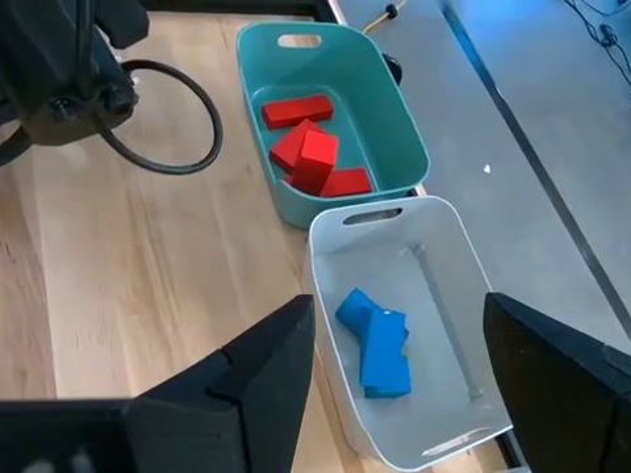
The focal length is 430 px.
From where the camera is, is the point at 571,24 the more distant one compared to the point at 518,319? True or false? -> true
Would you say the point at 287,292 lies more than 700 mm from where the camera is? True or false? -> false
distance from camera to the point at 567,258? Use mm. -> 1615
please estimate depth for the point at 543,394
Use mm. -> 72
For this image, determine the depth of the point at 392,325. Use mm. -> 352
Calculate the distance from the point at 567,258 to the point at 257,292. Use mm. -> 1627
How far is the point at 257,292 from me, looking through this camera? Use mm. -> 388
